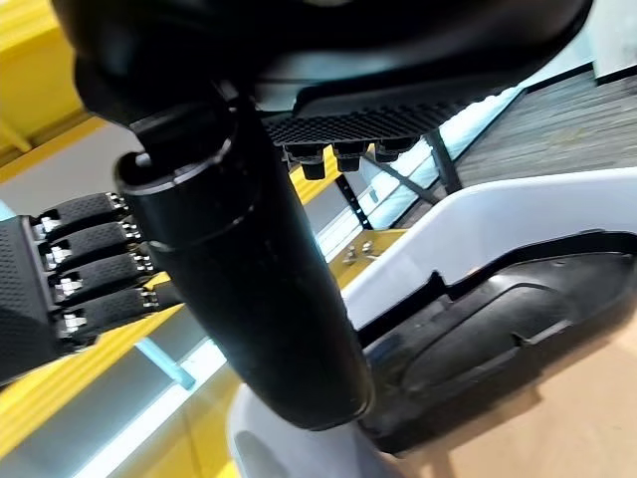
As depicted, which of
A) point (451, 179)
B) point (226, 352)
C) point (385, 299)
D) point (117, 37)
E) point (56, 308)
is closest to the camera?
point (117, 37)

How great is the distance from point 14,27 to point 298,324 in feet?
1.892

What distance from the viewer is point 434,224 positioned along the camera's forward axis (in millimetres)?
372

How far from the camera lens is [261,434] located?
278 millimetres

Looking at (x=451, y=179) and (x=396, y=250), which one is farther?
(x=451, y=179)

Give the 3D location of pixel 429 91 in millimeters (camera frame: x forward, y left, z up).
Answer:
(54, -20, 28)

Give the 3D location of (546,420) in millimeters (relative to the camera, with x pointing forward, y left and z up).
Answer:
(201, -154, -117)

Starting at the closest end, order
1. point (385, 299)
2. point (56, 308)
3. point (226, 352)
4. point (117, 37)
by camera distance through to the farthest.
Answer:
point (117, 37), point (226, 352), point (56, 308), point (385, 299)

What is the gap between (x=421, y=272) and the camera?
1.190ft

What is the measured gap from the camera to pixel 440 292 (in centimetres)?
32.7

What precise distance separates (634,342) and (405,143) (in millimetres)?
240

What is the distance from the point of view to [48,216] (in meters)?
0.176

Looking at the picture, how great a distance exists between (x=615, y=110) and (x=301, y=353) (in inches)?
61.59

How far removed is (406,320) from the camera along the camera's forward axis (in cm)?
32.1

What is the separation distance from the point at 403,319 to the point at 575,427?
0.158 m

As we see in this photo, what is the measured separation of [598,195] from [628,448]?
191mm

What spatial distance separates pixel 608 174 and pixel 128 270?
365 millimetres

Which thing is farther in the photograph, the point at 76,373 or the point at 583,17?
the point at 76,373

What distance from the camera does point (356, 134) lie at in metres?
0.080

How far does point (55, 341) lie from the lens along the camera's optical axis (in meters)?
0.168

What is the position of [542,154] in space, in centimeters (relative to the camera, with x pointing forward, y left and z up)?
(115.5, -86.3, 34.7)

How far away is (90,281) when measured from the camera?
173 mm

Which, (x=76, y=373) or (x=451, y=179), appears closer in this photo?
(x=76, y=373)
